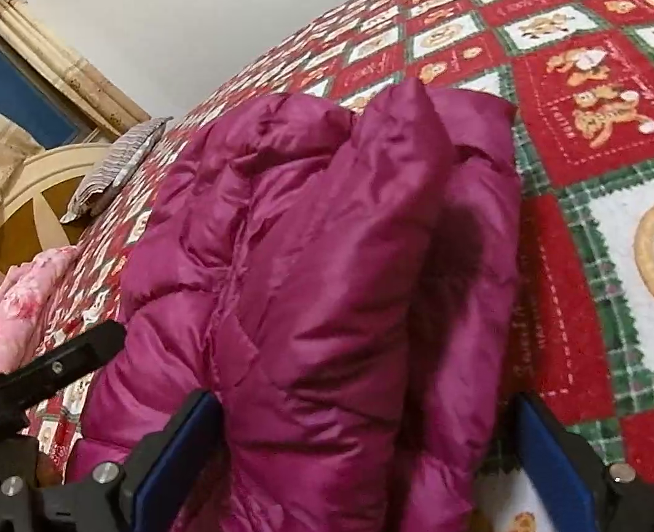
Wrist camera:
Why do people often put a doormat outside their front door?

To wipe dirt off shoes

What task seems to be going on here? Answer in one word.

Folding

How far from the camera would you say the jacket seen at 308,301 is?

8.0 centimetres

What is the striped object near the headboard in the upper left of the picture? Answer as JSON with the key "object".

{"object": "pillow"}

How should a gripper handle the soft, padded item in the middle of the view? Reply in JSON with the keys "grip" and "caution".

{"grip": "close gently around the whole folded bundle", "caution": "keep the layers together so it does not unfold, and avoid snagging the thin fabric"}

How much is the distance from the jacket seen at 308,301 to the spot at 371,491?

4.6 centimetres

